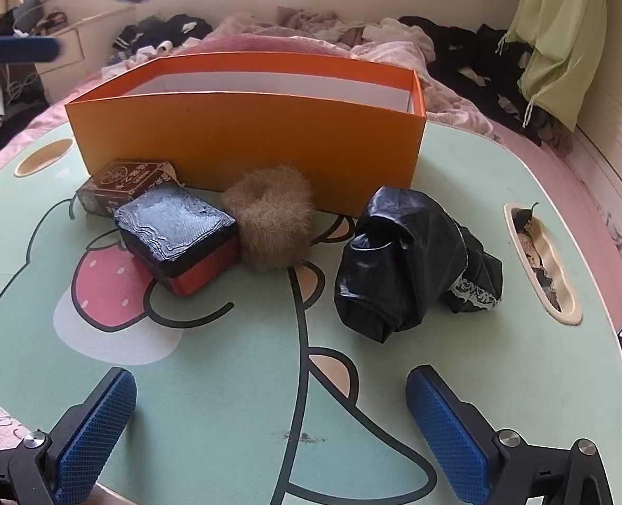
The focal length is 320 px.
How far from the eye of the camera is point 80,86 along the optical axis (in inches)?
38.35

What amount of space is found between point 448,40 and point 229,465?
1.377 metres

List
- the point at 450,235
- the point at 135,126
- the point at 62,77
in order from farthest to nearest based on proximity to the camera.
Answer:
the point at 62,77 → the point at 135,126 → the point at 450,235

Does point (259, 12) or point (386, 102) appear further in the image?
point (259, 12)

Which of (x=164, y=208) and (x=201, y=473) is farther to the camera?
(x=164, y=208)

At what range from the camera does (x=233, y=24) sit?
3.351 feet

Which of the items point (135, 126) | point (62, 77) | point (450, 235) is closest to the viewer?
point (450, 235)

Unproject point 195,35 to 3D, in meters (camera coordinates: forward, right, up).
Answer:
(1.044, -0.432, 0.904)

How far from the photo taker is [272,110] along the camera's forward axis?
5.92 inches

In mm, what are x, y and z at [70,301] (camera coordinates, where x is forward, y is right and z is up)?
(131, -122, -23)

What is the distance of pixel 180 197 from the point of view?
0.482 feet

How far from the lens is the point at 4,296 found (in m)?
0.127

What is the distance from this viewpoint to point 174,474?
84 millimetres

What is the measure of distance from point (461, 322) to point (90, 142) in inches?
10.22

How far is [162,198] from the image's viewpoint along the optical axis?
0.146m

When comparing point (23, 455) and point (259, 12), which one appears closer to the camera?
point (23, 455)

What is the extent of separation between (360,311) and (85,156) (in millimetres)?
225

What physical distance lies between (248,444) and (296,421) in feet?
0.063

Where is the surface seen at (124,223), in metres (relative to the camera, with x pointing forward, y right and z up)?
(0.135, -0.088, 0.015)

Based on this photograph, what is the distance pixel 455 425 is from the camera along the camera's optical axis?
0.242 feet

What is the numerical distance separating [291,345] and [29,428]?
0.123 m

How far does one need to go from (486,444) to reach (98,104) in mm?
255

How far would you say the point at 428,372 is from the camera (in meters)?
0.101
